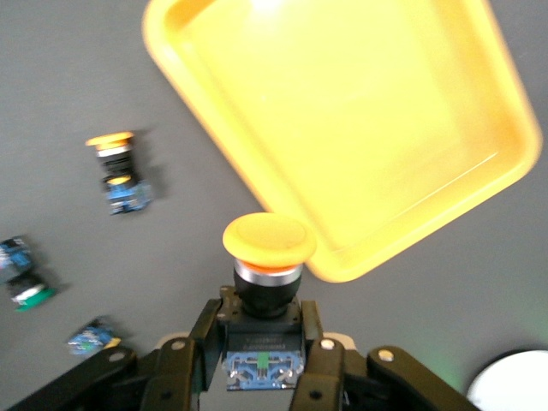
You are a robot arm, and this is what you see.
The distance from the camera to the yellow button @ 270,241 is 14.3 cm.
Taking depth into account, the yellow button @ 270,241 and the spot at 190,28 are 25.6 cm apart.
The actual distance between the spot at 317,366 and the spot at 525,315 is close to 46.7 cm.
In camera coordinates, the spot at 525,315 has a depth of 43.3 cm.
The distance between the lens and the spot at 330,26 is 31.1 cm.
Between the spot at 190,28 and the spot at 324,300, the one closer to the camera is the spot at 190,28.
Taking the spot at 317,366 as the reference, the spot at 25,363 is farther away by 32.3 cm.
